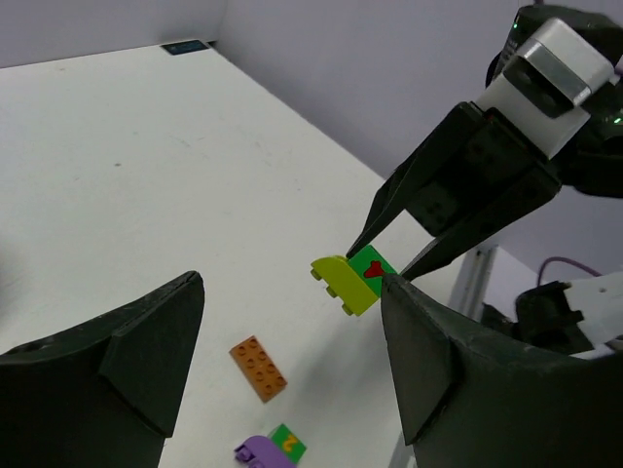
Input: Distance between end-effector fingertips and the green-on-lime brick @ (x=368, y=263)?
(a) 0.241 meters (b) 0.113 meters
Output: (b)
